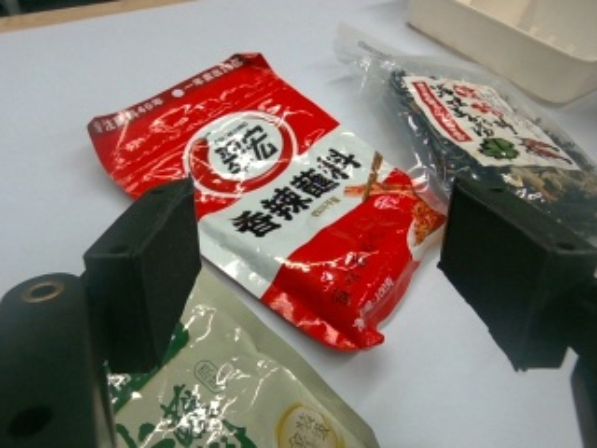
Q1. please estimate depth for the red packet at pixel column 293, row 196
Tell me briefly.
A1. Looks like 0.259 metres.

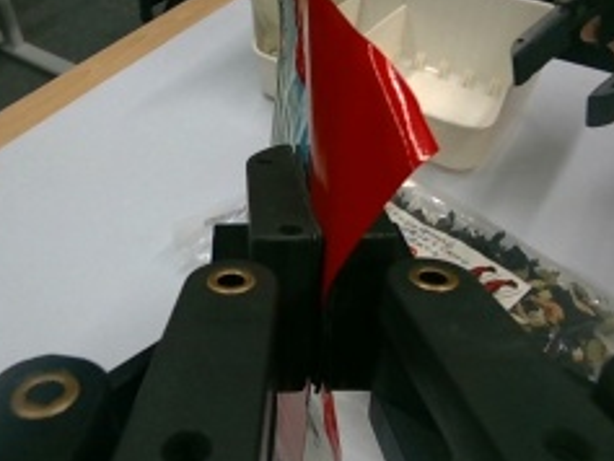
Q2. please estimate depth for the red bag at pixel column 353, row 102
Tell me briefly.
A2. Looks like 0.077 metres.

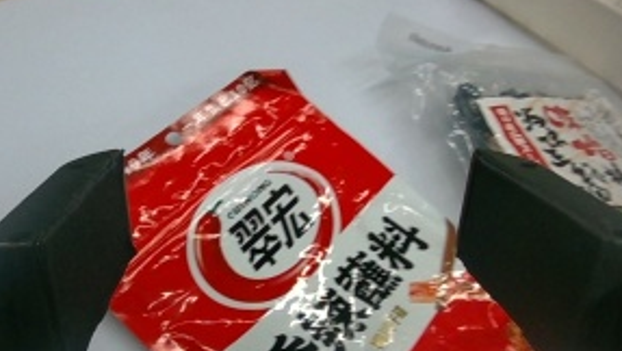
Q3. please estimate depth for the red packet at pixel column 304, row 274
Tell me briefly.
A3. Looks like 0.223 metres.

